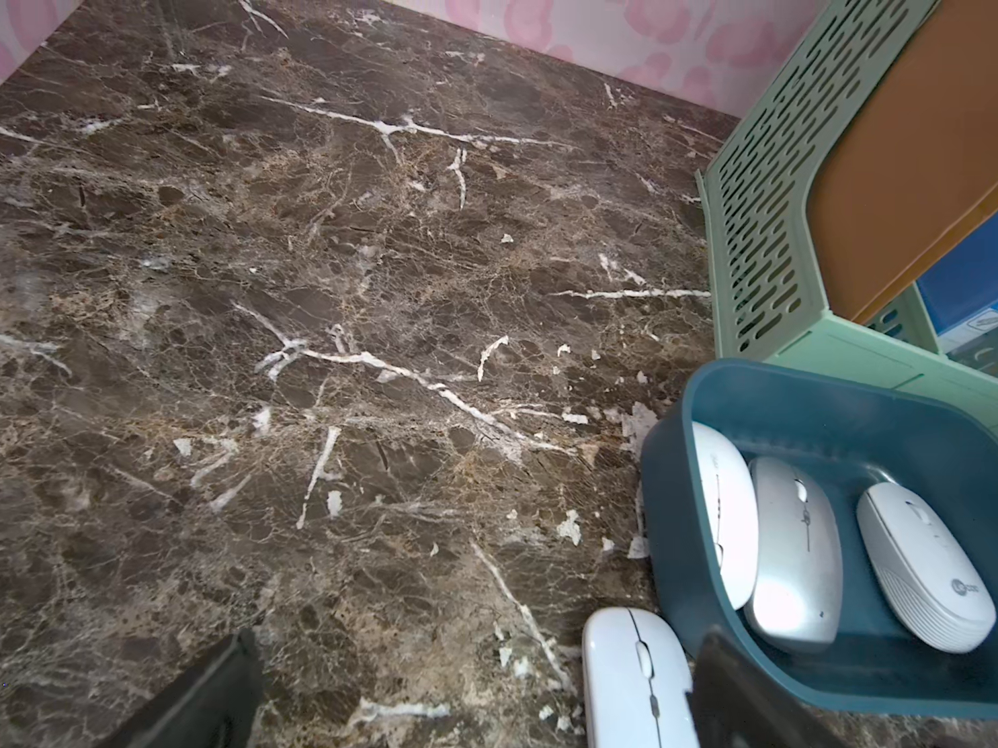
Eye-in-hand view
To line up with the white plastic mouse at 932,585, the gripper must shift right.
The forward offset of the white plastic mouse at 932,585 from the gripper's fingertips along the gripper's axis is 0.130 m.
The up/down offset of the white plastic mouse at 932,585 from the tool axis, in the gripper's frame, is 0.125 m down.
